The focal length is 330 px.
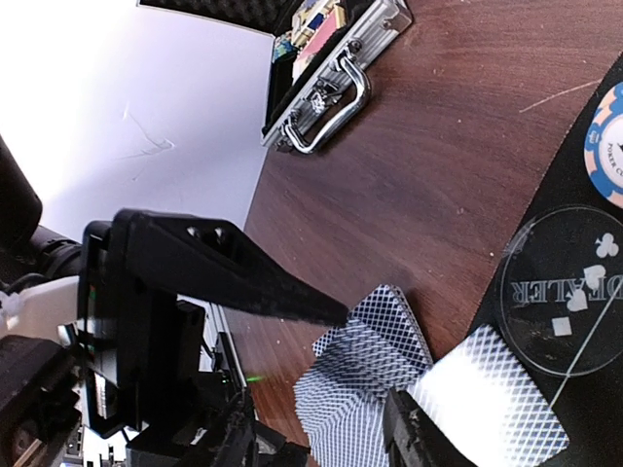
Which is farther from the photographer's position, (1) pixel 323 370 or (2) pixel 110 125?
(2) pixel 110 125

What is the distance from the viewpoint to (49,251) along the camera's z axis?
0.132 m

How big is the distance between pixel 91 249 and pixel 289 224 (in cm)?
22.9

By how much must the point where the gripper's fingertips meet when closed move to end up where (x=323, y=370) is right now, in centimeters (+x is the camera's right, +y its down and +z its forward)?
(0.3, 2.6, 8.9)

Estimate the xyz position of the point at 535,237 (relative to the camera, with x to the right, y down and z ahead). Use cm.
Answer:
(8.4, 0.3, 10.7)

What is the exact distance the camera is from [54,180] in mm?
395

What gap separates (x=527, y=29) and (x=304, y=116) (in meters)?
0.207

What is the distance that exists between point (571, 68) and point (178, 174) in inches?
19.17

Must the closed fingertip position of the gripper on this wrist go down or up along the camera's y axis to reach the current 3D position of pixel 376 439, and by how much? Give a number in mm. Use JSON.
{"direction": "down", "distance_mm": 53}

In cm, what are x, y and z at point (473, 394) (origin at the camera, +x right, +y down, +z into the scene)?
(6.6, 6.9, 11.6)

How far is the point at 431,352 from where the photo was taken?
5.89 inches

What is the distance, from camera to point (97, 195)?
0.436 metres

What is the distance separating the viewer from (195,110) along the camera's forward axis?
1.421 feet

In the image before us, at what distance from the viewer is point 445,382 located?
129mm

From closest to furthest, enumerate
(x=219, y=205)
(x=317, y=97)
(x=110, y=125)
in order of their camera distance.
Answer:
(x=317, y=97), (x=110, y=125), (x=219, y=205)

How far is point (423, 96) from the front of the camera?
0.185 metres

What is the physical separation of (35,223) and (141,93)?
344 millimetres

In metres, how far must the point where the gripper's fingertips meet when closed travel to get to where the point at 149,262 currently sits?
0.072

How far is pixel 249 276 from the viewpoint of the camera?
0.107 m

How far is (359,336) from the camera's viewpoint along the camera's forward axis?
170 mm

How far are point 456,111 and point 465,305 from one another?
102 mm

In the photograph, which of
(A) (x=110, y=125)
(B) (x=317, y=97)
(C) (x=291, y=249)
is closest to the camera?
(B) (x=317, y=97)

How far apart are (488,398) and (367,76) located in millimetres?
239

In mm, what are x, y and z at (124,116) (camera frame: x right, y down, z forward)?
(-276, -165, 400)

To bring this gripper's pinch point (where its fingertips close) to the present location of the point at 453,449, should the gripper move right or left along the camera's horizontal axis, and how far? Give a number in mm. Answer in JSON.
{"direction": "right", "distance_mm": 28}

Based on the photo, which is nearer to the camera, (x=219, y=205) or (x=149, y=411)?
(x=149, y=411)
